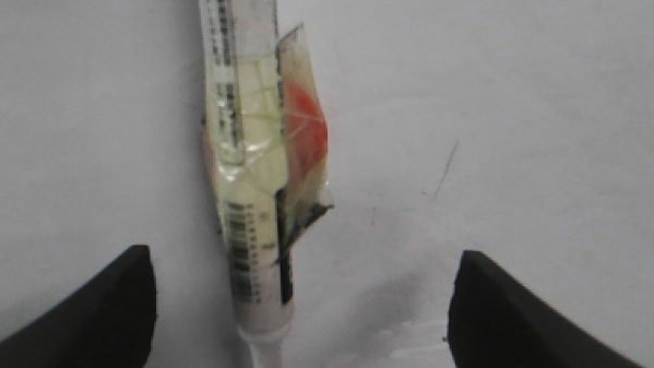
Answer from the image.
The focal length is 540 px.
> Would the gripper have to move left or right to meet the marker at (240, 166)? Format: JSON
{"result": "left"}
